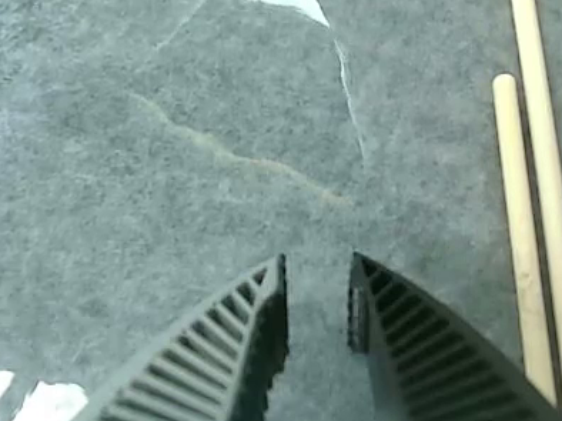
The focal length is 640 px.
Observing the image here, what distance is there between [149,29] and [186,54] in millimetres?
13

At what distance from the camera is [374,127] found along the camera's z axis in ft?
0.54

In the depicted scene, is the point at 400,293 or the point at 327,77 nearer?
the point at 400,293

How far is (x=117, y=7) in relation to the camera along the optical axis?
0.18m

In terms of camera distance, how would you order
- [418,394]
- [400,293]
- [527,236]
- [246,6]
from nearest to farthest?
[418,394], [400,293], [527,236], [246,6]

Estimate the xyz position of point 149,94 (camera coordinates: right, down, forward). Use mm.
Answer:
(-35, -31, 173)

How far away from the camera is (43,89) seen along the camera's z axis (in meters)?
0.18

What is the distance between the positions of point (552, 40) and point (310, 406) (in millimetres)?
111

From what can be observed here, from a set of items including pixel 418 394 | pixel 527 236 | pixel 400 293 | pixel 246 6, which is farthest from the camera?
pixel 246 6

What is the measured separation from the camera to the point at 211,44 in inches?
6.84

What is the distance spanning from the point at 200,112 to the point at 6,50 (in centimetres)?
5.7

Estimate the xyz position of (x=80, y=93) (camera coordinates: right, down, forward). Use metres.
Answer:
(-0.053, -0.031, 0.175)

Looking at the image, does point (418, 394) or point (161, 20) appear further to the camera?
point (161, 20)

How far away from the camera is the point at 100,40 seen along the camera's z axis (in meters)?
0.18

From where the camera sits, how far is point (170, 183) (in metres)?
0.17

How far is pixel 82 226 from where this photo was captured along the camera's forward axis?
16.7 cm

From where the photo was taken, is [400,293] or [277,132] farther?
[277,132]

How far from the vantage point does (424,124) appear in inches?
6.37

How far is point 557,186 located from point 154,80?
106 millimetres

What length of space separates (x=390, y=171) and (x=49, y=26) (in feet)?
0.33

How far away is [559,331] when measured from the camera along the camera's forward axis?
0.469ft

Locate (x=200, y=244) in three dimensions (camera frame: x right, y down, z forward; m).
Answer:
(-0.020, 0.008, 0.162)

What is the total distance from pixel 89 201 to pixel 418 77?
3.55 inches
